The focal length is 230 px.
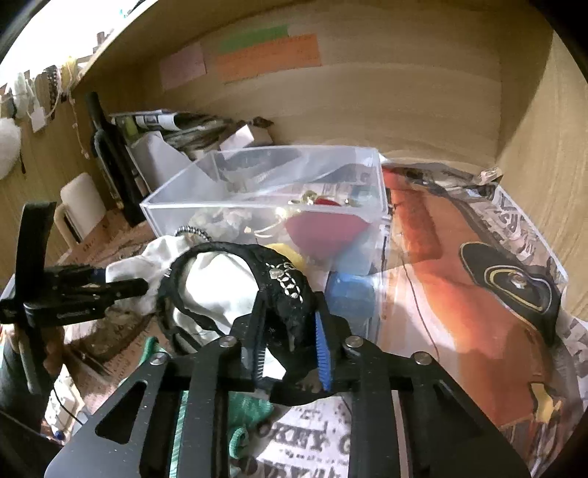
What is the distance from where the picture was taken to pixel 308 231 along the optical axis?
0.185 meters

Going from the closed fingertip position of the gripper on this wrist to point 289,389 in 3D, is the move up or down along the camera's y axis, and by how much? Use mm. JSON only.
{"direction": "down", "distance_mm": 30}

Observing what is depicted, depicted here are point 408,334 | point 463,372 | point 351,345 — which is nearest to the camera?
point 351,345

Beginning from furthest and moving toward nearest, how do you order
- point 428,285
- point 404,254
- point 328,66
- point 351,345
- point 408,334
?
point 328,66 → point 404,254 → point 428,285 → point 408,334 → point 351,345

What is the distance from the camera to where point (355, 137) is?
355mm

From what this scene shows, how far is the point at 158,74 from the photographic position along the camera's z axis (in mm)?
368

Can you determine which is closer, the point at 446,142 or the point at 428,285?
the point at 428,285

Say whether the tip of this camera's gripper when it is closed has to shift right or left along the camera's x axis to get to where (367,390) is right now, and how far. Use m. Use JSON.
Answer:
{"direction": "right", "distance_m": 0.022}

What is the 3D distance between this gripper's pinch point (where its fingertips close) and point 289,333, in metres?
0.029

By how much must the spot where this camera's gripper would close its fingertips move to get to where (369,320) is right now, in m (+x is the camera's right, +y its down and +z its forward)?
(0.062, 0.023, 0.032)

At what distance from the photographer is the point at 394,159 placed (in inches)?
13.77

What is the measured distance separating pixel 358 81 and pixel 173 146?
1.117 ft

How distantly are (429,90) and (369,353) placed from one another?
383 millimetres

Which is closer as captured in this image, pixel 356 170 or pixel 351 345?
pixel 351 345

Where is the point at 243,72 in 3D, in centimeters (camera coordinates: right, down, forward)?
(-8.7, -32.4, 33.5)

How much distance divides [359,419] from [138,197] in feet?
1.470

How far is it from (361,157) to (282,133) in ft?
0.538

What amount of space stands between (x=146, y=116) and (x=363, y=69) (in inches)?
15.29

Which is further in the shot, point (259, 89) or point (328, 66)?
point (259, 89)

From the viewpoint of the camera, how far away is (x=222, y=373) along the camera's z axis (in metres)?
0.063

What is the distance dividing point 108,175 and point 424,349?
49.7 centimetres

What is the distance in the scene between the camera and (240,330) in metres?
0.088

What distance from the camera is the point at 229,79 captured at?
0.351m

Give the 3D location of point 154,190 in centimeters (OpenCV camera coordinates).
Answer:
(-24.9, -9.8, 35.9)

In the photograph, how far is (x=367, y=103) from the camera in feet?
1.005

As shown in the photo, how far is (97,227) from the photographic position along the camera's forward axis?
1.098 ft

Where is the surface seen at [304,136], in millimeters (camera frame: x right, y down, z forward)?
(30, -199, 388)
